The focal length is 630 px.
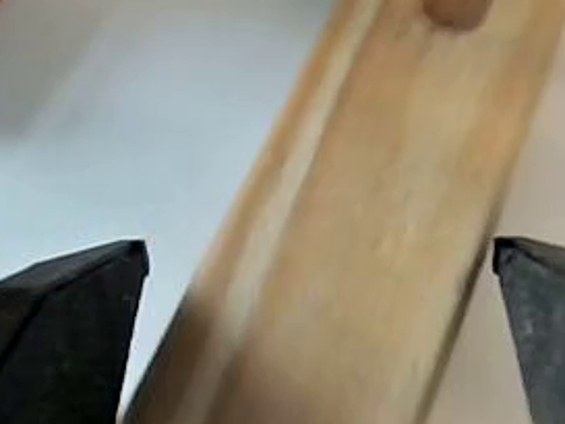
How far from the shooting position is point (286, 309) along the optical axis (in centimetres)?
9.2

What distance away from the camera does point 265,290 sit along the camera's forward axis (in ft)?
0.307

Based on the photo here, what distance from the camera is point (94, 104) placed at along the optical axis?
0.439ft

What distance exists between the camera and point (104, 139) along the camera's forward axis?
13.1cm

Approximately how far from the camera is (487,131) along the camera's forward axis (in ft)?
0.330

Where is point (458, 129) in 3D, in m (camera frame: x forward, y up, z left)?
(0.101, 0.014, -0.029)

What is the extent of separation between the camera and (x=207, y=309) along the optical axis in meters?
0.093

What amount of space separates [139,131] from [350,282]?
0.199ft

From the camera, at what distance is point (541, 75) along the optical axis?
103 mm

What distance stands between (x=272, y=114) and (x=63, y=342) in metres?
0.071

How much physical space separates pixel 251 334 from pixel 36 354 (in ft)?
0.102

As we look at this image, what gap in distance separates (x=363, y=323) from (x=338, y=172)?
25 millimetres

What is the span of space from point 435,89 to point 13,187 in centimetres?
8.3

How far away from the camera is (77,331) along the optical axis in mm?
77

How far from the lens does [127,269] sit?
9.2 centimetres

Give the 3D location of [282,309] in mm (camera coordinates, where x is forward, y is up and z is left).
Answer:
(92, -14, 0)

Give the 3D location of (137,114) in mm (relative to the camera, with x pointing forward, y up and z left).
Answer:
(132, 20, 29)
